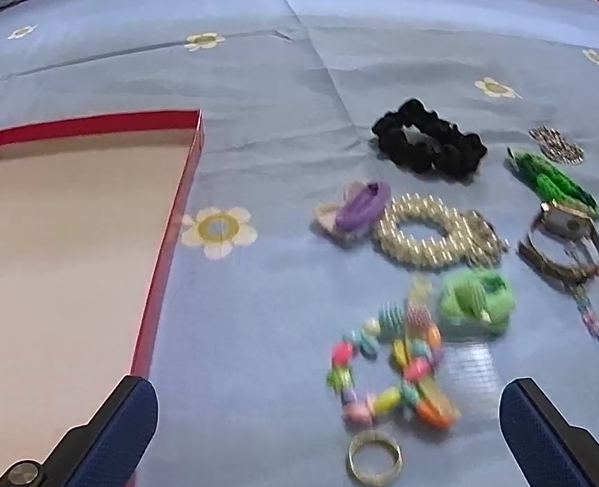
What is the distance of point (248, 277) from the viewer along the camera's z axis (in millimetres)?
243

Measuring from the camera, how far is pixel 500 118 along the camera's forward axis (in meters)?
0.374

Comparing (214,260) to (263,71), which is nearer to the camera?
(214,260)

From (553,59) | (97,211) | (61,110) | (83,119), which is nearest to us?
(97,211)

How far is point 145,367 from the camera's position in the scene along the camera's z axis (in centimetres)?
19.1

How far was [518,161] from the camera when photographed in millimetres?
315

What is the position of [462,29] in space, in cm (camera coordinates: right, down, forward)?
(22.1, -30.1, 52.7)

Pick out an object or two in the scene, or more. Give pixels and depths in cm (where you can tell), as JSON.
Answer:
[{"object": "red tray", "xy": [17, 283], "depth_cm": 23.5}, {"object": "beaded bracelet", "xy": [390, 371]}, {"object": "metal ring", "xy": [374, 458]}]

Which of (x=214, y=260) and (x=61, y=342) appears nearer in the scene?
(x=61, y=342)

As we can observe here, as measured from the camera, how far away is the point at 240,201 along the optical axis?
0.942ft

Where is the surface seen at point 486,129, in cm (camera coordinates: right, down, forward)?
(16.8, -10.5, 36.0)

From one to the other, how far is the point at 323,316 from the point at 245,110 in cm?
21.4

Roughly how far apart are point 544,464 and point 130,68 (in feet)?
1.579

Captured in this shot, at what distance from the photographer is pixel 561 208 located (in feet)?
0.873

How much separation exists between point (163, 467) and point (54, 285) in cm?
13.4

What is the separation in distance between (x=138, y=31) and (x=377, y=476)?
547mm

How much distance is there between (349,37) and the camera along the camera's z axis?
47.0cm

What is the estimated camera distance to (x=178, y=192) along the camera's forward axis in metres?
0.259
